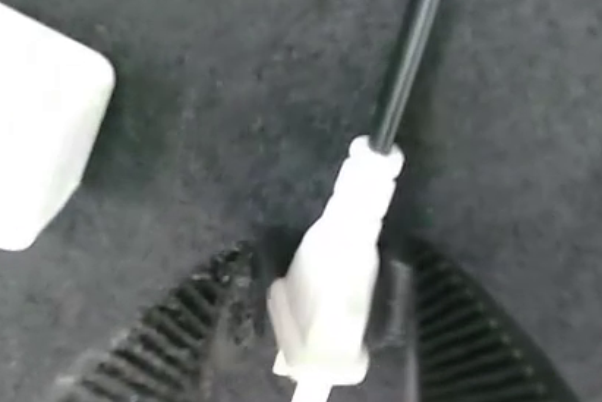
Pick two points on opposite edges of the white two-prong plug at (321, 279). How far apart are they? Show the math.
Physical span ≈ 1.6 cm
Opposite edges: (285, 273), (373, 288)
Span in pixels = √((373 - 285)² + (288 - 273)²) = 89 px
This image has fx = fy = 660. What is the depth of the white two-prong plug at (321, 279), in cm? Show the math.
Depth = focal length · physical span / span in pixels = 660 · 1.6 / 89 = 11.9 cm
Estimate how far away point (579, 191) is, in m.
0.111
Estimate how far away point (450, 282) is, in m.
0.111
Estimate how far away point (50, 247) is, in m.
0.128
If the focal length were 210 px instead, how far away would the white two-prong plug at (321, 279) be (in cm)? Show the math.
Depth = focal length · physical span / span in pixels = 210 · 1.6 / 89 = 3.8 cm
